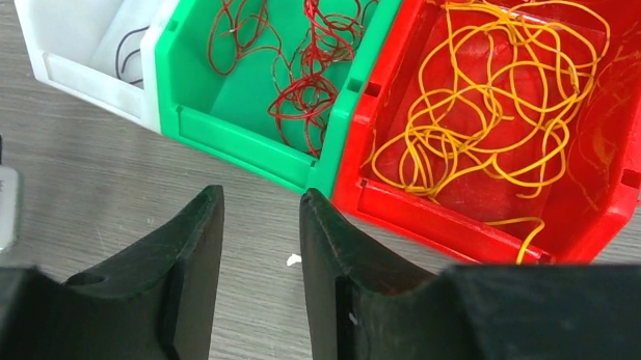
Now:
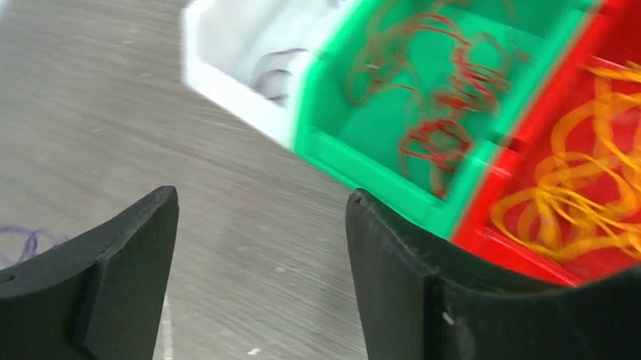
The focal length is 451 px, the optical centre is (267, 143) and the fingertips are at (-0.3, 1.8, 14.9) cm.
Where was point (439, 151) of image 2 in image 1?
[311, 109]
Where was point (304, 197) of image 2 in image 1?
[187, 180]
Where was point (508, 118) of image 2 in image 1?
[363, 64]
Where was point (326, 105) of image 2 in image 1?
[189, 79]
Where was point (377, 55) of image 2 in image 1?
[235, 18]
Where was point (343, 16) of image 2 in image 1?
out of view
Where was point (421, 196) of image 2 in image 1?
[297, 158]
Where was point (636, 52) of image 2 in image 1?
out of view
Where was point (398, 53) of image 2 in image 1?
[257, 13]
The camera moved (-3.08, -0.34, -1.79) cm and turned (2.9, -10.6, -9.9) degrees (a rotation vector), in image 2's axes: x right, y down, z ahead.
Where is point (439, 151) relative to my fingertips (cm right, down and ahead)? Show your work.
In image 1: (311, 109)
Lens distortion: small
Without the rotation = (311, 109) rotated by (-2.9, 10.6, 9.9) degrees = (401, 147)
Shift in x = 401 - 439 = -38 px
Pixels from centre = 401 - 267 = 134 px
Depth = (focal length * move right - pixels from centre * move ahead) / shift = (451 * (-3.08) - 134 * (-1.79)) / (-38) = (-1389.08 - (-239.86)) / (-38) = -1149.22 / (-38) = 30.2 cm
Right of the camera = (x - centre x) * depth / focal length = (439 - 267) * 30.2 / 451 = 11.5 cm
Down from the camera = (y - centre y) * depth / focal length = (151 - 143) * 30.2 / 451 = 0.5 cm
From the fingertips = (right, down, depth) - fingertips = (11.5, 0.5, 30.2) - (-0.3, 1.8, 14.9) = (11.8, -1.3, 15.3) cm
If I closed now, would that point be between the fingertips? no
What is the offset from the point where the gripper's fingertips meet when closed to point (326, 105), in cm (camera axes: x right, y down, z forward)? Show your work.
In image 1: (189, 79)
Lens distortion: small
Without the rotation = (189, 79) rotated by (-2.9, 10.6, 9.9) degrees = (283, 98)
Shift in x = 283 - 326 = -43 px
Pixels from centre = 283 - 267 = 16 px
Depth = (focal length * move right - pixels from centre * move ahead) / shift = (451 * (-3.08) - 16 * (-1.79)) / (-43) = (-1389.08 - (-28.64)) / (-43) = -1360.44 / (-43) = 31.6 cm
Right of the camera = (x - centre x) * depth / focal length = (326 - 267) * 31.6 / 451 = 4.1 cm
Down from the camera = (y - centre y) * depth / focal length = (105 - 143) * 31.6 / 451 = -2.7 cm
From the fingertips = (right, down, depth) - fingertips = (4.1, -2.7, 31.6) - (-0.3, 1.8, 14.9) = (4.4, -4.5, 16.7) cm
If I closed now, would that point be between the fingertips? no
